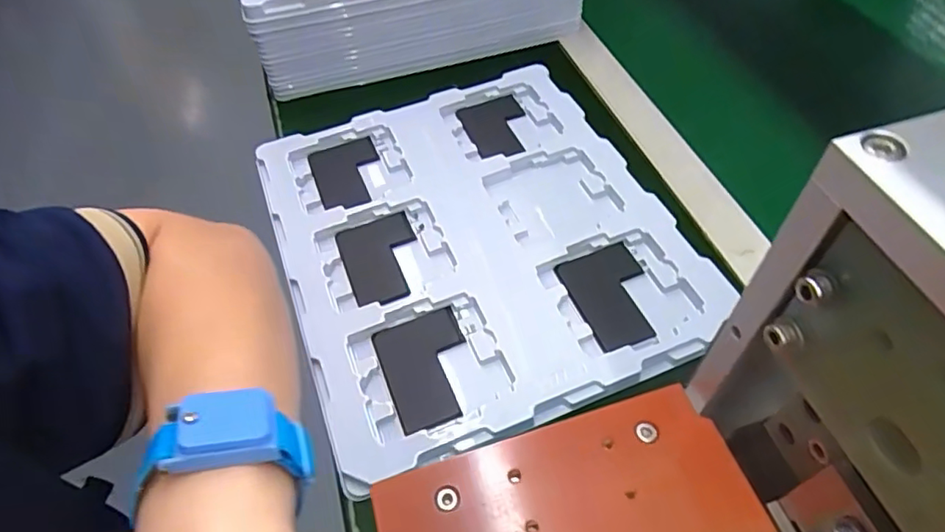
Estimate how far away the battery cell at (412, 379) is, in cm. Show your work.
Edges: (410, 320), (446, 422)
Physical size: about 7.1 cm
Size in the image = sqrt((446 - 410)^2 + (422 - 320)^2) = 108 px
Focal length: about 570 px
Distance = focal length * physical size / size in the image = 570 * 7.1 / 108 = 37.5 cm
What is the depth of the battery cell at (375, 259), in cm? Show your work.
Edges: (369, 222), (396, 299)
Physical size: about 6.1 cm
Size in the image = sqrt((396 - 369)^2 + (299 - 222)^2) = 82 px
Distance = focal length * physical size / size in the image = 570 * 6.1 / 82 = 42.4 cm
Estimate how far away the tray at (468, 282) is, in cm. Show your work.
Edges: (324, 416), (739, 293)
Physical size: about 33.3 cm
Size in the image = sqrt((739 - 324)^2 + (416 - 293)^2) = 433 px
Distance = focal length * physical size / size in the image = 570 * 33.3 / 433 = 43.8 cm
